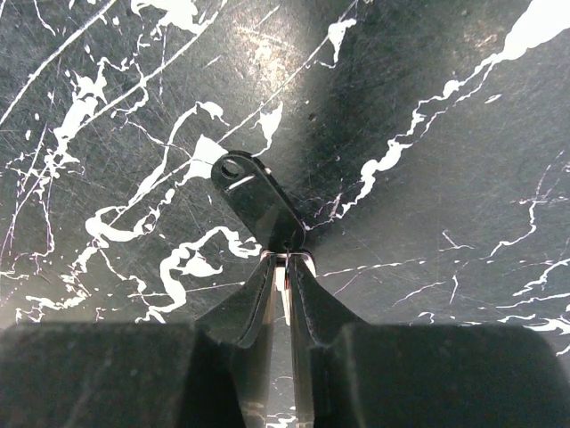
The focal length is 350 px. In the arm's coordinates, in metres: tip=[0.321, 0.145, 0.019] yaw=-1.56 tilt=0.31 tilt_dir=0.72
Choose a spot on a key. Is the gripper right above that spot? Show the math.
Key: at (256, 203)
Spot straight below the gripper: (282, 261)
Error right in the image ~ -0.011 m
Error up in the image ~ 0.027 m
Image right, in the arm's axes = (cos(yaw), sin(yaw)) = (cos(-1.56), sin(-1.56)) = (0.011, -1.000)
Image up, in the arm's axes = (-sin(yaw), cos(yaw)) = (1.000, 0.011)
Move = error right * image right + error up * image up = -0.011 * (0.011, -1.000) + 0.027 * (1.000, 0.011) = (0.027, 0.011) m
Goal = tip + move = (0.321, 0.145) + (0.027, 0.011) = (0.348, 0.156) m
Distance to move = sqrt(0.027**2 + 0.011**2) = 0.029 m
Lined up (within 0.02 m)? 0.029 >= 0.02, so no
